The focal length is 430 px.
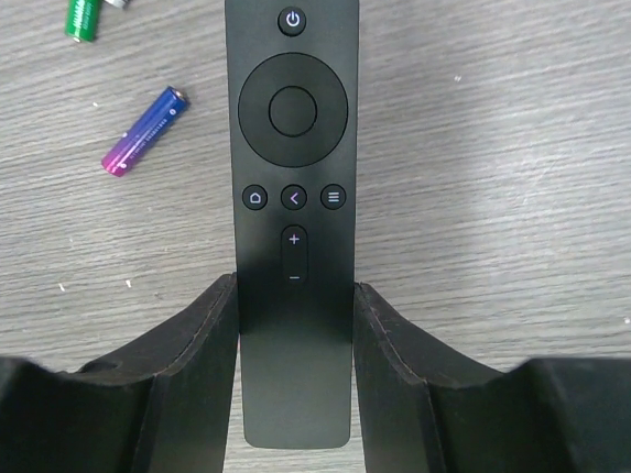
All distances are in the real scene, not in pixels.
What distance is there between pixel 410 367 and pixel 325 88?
8.0 cm

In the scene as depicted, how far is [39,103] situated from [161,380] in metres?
0.169

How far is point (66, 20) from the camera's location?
0.539 ft

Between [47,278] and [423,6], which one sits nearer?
[423,6]

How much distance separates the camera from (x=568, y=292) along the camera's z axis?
16.4 cm

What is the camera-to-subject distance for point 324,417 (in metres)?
0.151

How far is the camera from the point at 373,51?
15.9 centimetres

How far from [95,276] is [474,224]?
16.4cm

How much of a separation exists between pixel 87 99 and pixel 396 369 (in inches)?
6.66

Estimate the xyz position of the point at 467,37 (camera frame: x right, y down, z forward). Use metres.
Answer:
(0.054, -0.070, 0.154)

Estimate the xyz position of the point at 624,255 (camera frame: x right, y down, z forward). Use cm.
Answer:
(11.3, 0.7, 15.9)

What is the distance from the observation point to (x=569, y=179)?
0.157m

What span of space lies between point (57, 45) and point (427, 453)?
7.92 inches

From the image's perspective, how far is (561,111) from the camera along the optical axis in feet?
0.503

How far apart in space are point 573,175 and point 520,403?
141 millimetres

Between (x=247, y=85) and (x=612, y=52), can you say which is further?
(x=612, y=52)

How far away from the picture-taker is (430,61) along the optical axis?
157 millimetres

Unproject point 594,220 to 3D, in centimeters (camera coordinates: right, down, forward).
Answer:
(10.1, -0.6, 15.8)

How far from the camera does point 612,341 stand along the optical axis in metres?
0.165

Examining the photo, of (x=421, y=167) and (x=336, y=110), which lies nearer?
(x=336, y=110)

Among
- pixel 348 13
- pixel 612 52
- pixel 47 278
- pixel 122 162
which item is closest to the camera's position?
pixel 348 13

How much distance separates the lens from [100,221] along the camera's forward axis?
0.187 meters

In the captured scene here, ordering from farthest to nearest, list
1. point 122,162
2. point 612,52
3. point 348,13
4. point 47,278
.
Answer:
point 47,278
point 122,162
point 612,52
point 348,13
